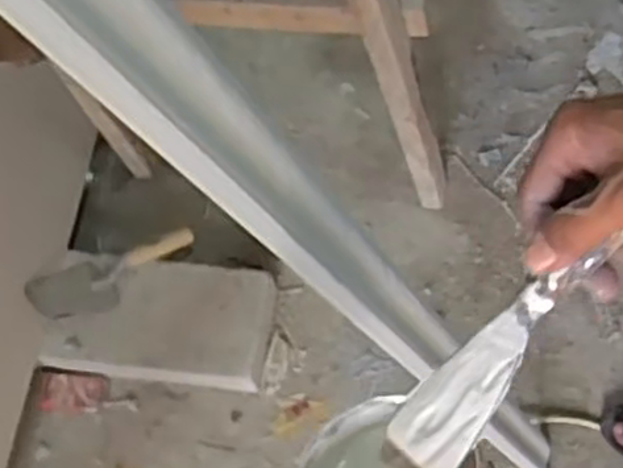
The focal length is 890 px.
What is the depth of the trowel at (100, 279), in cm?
156.3
